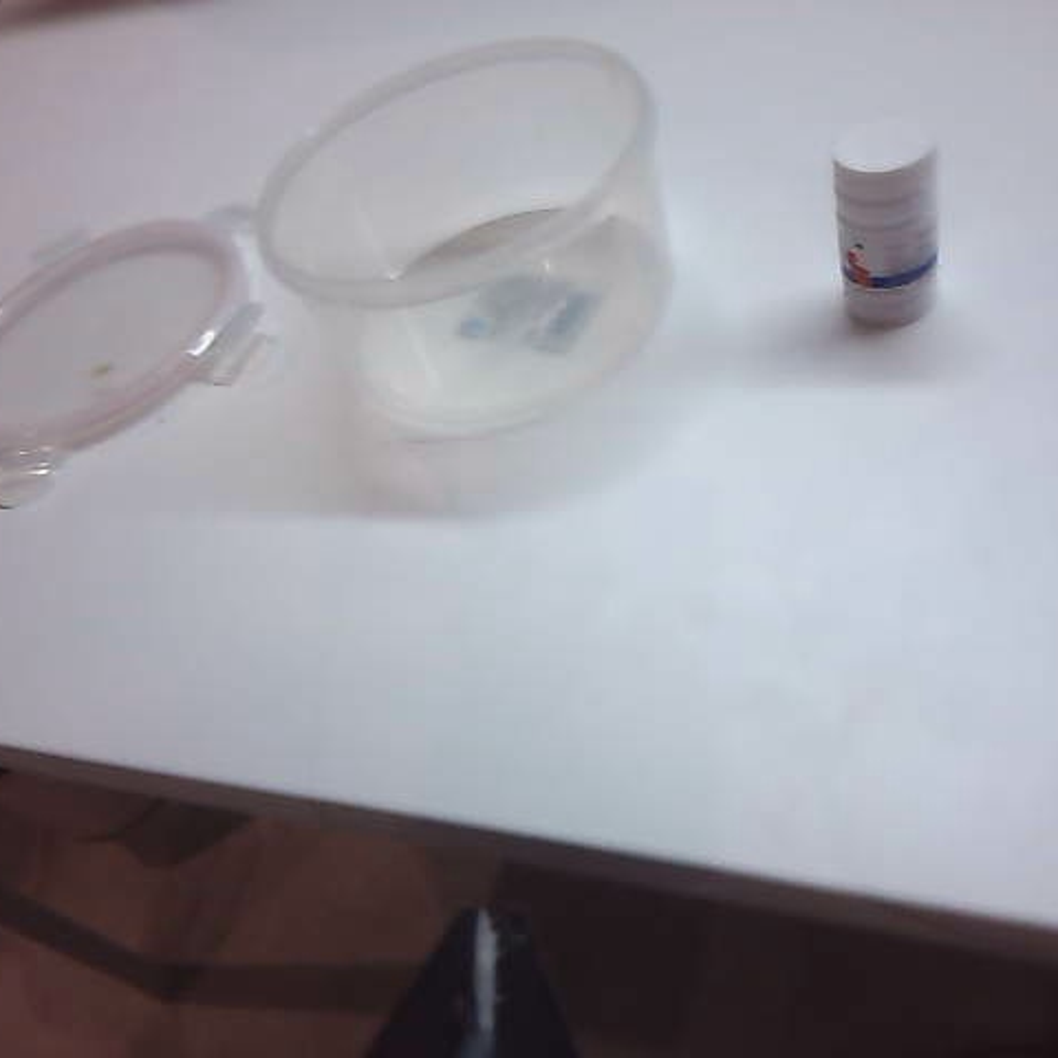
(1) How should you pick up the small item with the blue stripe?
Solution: Grip it gently around its sides.
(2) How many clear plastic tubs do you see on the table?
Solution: There is one clear plastic tub on the table.
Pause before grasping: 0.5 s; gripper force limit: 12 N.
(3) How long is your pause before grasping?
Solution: My pause before grasping is 0.5 s.
(4) Quick check: width of the small white medicine bottle near (889, 228)? Round it.
Solution: It's about 3 cm across.
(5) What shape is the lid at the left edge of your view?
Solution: The lid is round.
